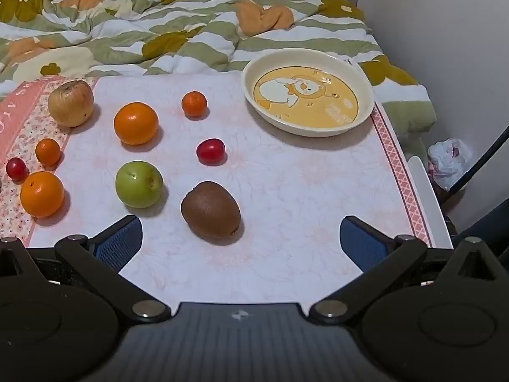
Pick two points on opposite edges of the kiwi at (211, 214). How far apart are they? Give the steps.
Real size ~ 5.5 cm
Endpoints: (191, 229), (234, 199)
Size in the image = sqrt((234 - 191)**2 + (229 - 199)**2) = 52 px
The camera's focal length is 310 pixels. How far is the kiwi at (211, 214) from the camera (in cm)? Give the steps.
Distance = focal length * real size / size in the image = 310 * 5.5 / 52 = 32.8 cm
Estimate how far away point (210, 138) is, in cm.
41.9
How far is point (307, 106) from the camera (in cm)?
45.8
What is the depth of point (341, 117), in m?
0.442
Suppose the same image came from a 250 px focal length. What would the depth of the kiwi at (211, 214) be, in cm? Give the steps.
Distance = focal length * real size / size in the image = 250 * 5.5 / 52 = 26.4 cm
